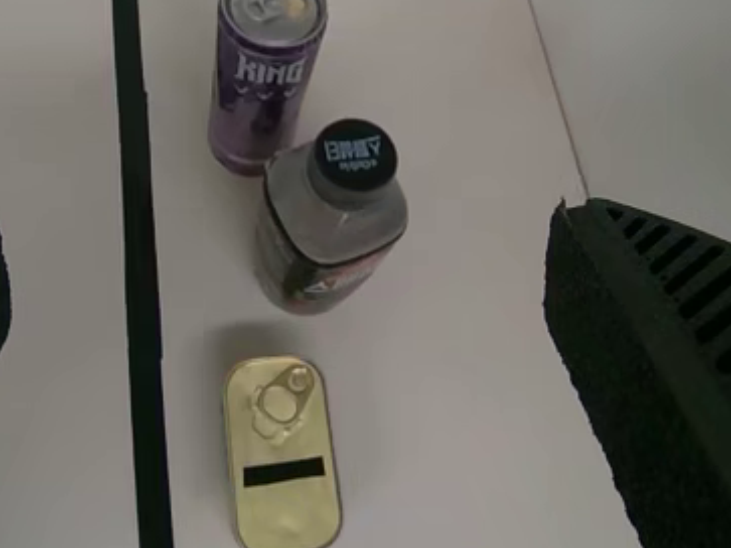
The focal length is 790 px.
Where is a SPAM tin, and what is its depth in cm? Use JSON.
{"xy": [284, 494], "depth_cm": 40.4}
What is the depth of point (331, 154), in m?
0.36
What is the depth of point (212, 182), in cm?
52.1
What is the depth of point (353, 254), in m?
0.39
